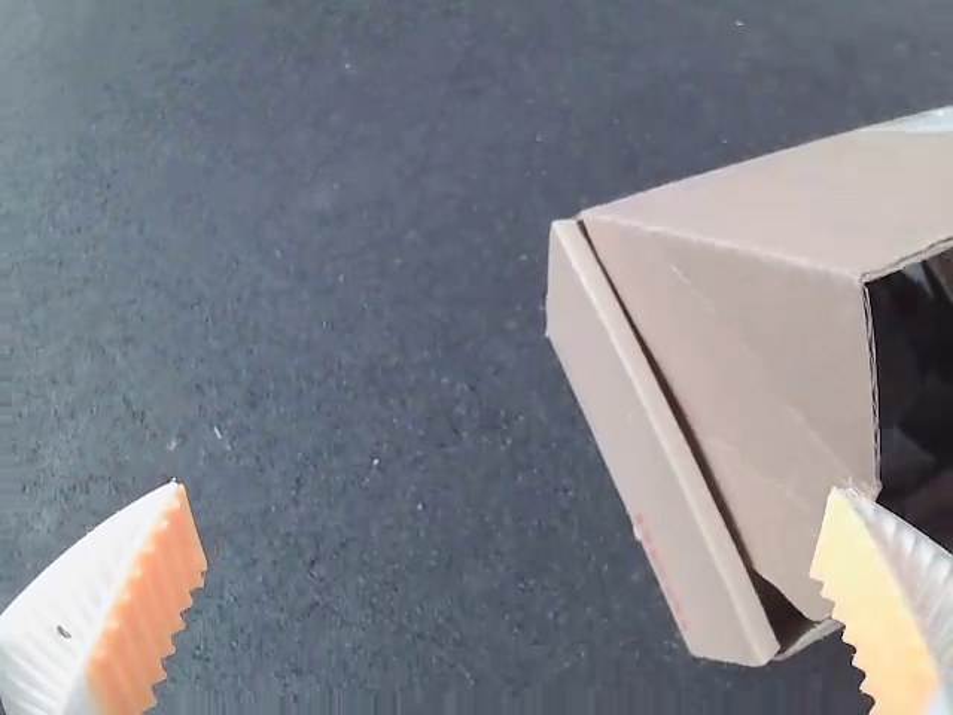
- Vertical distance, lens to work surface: 276 mm
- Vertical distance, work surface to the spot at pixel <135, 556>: 169 mm
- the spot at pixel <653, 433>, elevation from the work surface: 82 mm
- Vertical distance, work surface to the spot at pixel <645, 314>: 93 mm
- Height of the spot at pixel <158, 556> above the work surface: 164 mm
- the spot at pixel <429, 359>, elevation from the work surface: 0 mm
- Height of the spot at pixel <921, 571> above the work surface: 172 mm
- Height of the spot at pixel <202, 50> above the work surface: 0 mm
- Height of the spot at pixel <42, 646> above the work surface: 186 mm
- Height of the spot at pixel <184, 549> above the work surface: 153 mm
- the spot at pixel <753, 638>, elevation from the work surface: 94 mm
